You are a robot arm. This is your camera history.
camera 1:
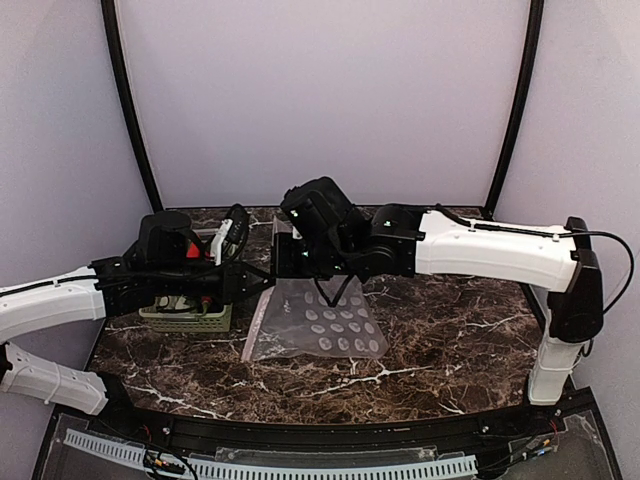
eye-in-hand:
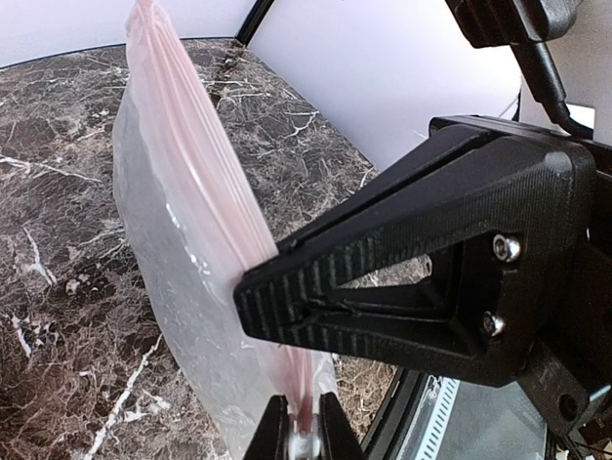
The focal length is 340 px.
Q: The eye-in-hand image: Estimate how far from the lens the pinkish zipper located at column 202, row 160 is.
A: 84 mm
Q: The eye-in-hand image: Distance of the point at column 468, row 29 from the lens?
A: 73 mm
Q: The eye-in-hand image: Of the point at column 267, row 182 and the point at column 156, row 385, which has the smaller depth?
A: the point at column 156, row 385
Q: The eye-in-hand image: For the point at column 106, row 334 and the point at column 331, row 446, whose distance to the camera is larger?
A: the point at column 106, row 334
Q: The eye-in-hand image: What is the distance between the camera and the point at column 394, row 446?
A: 344 mm
